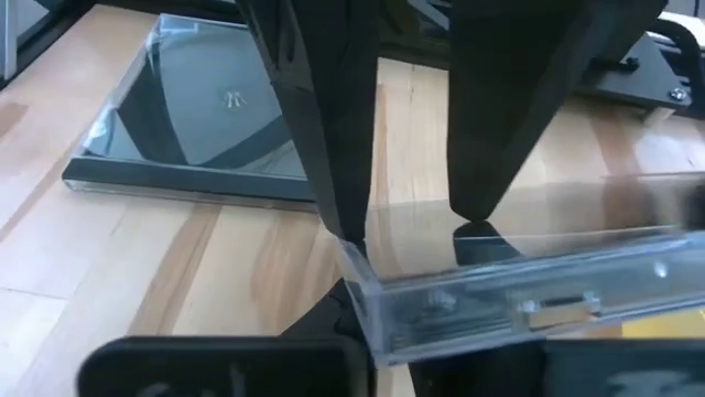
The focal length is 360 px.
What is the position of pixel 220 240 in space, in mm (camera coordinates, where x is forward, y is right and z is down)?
(174, -64, 19)

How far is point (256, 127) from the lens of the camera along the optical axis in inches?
8.40

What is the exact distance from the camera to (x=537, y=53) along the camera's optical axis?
7.3cm

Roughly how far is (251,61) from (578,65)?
224 millimetres

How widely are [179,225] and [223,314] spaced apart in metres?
0.05

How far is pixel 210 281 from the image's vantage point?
161 millimetres

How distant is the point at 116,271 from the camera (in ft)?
0.52

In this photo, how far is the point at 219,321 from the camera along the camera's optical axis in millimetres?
150

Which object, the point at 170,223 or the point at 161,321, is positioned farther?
the point at 170,223

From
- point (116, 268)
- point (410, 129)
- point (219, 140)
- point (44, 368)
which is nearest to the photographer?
point (44, 368)

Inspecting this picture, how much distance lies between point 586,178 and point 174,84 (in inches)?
10.70

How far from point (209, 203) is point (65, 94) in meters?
0.13

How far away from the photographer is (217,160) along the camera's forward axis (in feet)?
0.64

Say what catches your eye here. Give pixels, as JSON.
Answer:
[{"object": "clear-faced jewel case", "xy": [518, 292]}]

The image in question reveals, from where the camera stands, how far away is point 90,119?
0.21 meters

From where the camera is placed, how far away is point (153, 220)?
0.574ft

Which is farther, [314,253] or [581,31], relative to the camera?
[314,253]

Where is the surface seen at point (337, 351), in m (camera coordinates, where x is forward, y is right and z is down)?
(0.034, -0.001, 0.014)
